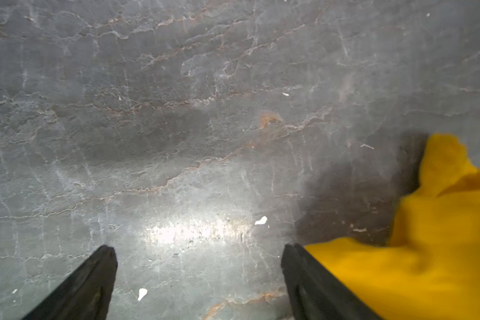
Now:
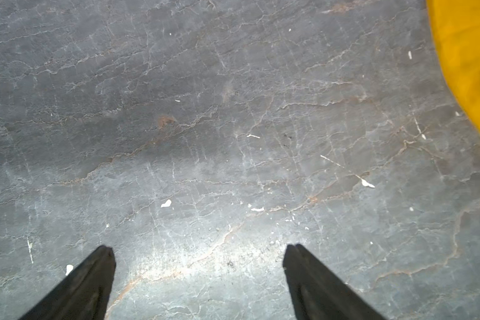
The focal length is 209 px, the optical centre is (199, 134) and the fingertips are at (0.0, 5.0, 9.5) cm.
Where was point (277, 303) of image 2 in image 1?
out of view
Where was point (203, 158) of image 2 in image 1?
[308, 169]
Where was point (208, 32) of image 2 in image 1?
[332, 4]
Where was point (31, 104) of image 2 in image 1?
[90, 81]
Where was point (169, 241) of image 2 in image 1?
[261, 262]
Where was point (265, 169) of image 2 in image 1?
[374, 185]
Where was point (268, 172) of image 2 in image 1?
[376, 189]
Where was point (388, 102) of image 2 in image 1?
out of view
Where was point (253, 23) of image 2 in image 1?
[388, 0]
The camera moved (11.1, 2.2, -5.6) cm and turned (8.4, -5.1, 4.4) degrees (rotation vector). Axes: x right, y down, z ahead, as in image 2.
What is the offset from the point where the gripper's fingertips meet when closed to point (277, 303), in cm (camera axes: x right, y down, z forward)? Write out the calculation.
Same point in image 1: out of view, so can't triangulate
Estimated depth ≈ 21.8 cm
Right of the camera ≈ 8.2 cm
Down from the camera ≈ 16.6 cm
Offset = (right, down, depth) - fingertips = (8.2, 16.6, 21.8) - (0.0, 5.0, 9.5) = (8.2, 11.6, 12.3) cm
If I closed now, would that point be between the fingertips? no
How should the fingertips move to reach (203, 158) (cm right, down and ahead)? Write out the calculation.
Same point in image 1: (308, 169)
Lens distortion: small
With the camera's turn undone = (308, 169) rotated by (-8.4, 5.1, -4.4) degrees = (341, 194)
Parallax in x = 341 - 203 = 138 px
Pixels from centre = 341 - 199 = 142 px
Depth = (focal length × move right - pixels from centre × move ahead) / parallax = (209 × 11.1 - 142 × (-5.6)) / 138 = (2319.9 - (-795.2)) / 138 = 3115.1 / 138 = 22.6 cm
Right of the camera = (x - centre x) × depth / focal length = (203 - 199) × 22.6 / 209 = 0.4 cm
Down from the camera = (y - centre y) × depth / focal length = (158 - 134) × 22.6 / 209 = 2.6 cm
Offset = (right, down, depth) - fingertips = (0.4, 2.6, 22.6) - (0.0, 5.0, 9.5) = (0.4, -2.4, 13.1) cm
If I closed now, would that point be between the fingertips? no
